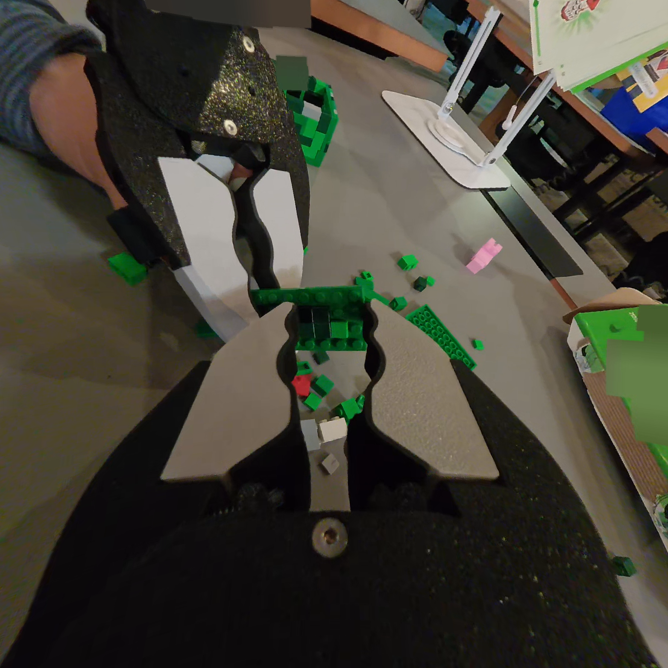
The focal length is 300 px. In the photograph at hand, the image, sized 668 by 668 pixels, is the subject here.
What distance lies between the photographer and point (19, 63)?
0.446 feet

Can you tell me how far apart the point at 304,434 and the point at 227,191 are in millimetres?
123

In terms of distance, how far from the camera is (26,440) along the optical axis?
0.123 metres

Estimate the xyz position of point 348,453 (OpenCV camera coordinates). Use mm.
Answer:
(8, 67, 173)

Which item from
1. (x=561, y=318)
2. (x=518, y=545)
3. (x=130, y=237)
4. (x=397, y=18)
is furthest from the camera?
(x=397, y=18)

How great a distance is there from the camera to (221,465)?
0.214 feet

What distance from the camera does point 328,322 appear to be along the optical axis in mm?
143

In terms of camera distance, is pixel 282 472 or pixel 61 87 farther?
pixel 61 87

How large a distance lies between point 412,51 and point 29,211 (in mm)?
718

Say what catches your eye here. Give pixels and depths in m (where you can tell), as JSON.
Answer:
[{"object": "open box", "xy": [638, 416]}, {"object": "green cube build", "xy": [311, 119], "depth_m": 0.264}, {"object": "white stand", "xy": [454, 151], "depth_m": 0.471}]

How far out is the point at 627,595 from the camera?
201 millimetres

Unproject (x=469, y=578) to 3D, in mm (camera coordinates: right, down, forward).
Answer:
(20, 36, 46)

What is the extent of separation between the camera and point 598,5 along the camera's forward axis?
0.913ft

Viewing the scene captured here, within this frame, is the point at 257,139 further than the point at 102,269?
No

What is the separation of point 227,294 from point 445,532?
0.117m

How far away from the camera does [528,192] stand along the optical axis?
1.737ft

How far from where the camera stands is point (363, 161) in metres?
0.347
